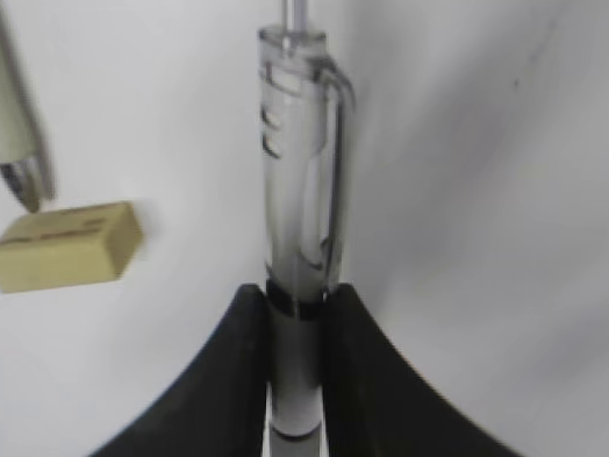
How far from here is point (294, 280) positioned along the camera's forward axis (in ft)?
0.340

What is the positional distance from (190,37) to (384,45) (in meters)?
0.043

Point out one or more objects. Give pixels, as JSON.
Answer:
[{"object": "clear pen", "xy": [299, 247]}]

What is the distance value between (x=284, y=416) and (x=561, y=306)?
0.089 meters

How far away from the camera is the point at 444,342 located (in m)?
0.170

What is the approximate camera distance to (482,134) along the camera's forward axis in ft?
0.439

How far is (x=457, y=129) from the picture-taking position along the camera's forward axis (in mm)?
133

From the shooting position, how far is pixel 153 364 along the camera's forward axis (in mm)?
182

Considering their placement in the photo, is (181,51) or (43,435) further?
(43,435)

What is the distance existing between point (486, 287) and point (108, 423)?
134 mm

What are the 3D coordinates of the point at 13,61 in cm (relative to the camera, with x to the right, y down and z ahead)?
(-6.6, -3.8, 12.9)

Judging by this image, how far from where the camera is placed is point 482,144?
0.444 ft

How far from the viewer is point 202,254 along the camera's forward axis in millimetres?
157

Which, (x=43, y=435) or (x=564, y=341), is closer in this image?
(x=564, y=341)

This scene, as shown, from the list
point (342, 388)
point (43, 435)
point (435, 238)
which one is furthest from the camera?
point (43, 435)

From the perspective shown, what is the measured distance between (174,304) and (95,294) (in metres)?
0.023

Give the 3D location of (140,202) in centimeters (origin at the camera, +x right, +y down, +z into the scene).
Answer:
(-4.3, -0.7, 14.9)

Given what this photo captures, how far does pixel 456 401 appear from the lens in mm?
183
